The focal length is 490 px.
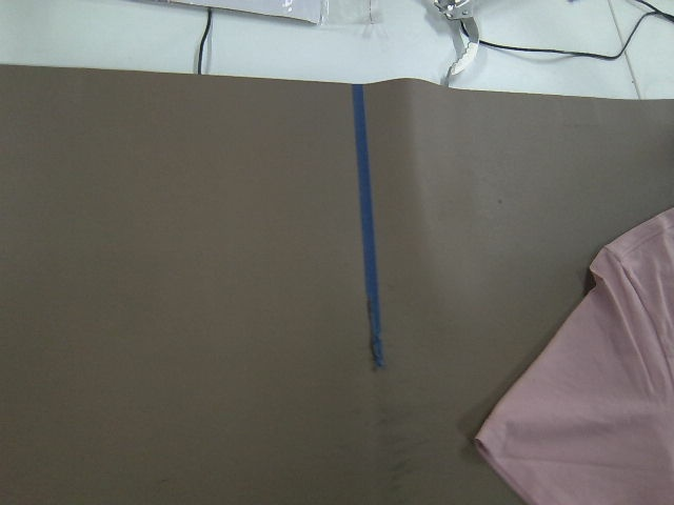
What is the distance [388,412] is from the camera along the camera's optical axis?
0.35 metres

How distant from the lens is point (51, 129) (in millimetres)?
372

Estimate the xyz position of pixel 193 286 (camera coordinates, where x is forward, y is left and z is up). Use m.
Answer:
(0.354, 0.104, -0.023)

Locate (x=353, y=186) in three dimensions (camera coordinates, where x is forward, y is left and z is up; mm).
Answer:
(401, -13, 56)

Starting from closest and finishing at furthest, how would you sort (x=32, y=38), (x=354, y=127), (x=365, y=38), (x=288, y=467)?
(x=288, y=467) < (x=354, y=127) < (x=32, y=38) < (x=365, y=38)

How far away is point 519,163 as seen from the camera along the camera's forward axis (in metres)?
0.44

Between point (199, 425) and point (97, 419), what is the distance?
2.54 inches

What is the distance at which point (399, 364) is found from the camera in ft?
1.19

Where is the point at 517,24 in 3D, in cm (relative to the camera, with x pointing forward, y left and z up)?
(63.5, -23.4, 30.0)

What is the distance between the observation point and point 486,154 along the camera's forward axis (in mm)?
434

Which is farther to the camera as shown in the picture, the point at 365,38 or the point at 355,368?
the point at 365,38

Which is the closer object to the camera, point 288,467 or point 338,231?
point 288,467

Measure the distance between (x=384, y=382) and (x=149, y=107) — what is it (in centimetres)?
28.3

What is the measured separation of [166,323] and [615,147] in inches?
16.82

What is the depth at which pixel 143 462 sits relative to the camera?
0.31 m

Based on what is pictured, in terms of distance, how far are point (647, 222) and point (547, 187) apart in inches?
3.88

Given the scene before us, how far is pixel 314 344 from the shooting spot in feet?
1.17

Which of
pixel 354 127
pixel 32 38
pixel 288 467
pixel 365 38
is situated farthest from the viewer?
pixel 365 38

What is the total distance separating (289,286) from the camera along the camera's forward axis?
1.200ft

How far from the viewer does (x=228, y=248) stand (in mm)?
367

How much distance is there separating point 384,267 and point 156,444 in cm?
20.3

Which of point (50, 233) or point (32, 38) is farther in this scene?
point (32, 38)

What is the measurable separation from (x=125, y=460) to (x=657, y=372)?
404 mm
